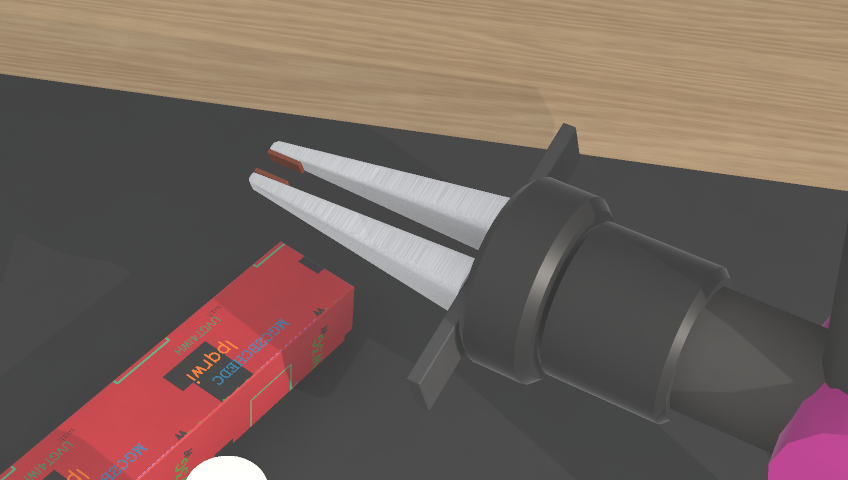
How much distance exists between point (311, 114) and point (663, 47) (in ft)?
1.69

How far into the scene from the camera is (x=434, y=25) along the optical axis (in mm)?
2215

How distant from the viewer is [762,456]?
78.3cm

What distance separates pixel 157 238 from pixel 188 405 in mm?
149

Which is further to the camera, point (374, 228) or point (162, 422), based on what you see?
point (162, 422)

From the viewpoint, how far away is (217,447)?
2.470ft

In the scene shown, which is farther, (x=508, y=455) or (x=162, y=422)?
(x=508, y=455)

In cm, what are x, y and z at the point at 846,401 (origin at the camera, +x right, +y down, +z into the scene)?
(13.9, 5.3, 52.4)

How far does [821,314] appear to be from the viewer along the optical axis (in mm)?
852

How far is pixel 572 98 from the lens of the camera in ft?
6.98

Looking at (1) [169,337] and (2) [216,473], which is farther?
(1) [169,337]

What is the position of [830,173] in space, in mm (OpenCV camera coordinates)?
(527, -86, 2059)

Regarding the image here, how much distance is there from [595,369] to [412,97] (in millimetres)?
1558

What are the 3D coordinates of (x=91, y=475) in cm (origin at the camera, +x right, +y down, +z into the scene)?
(-14.7, 10.4, 70.2)

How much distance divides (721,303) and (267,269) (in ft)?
0.98

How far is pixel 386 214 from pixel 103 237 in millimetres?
154

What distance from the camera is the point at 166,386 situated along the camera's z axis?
74.0 cm

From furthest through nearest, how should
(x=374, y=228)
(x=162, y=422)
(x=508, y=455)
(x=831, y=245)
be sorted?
(x=831, y=245)
(x=508, y=455)
(x=162, y=422)
(x=374, y=228)

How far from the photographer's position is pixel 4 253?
841 mm

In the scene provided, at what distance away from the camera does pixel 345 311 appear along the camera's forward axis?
79.8 cm

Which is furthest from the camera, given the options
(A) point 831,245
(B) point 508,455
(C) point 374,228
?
(A) point 831,245

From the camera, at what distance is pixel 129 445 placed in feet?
2.35

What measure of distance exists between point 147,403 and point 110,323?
0.304 ft
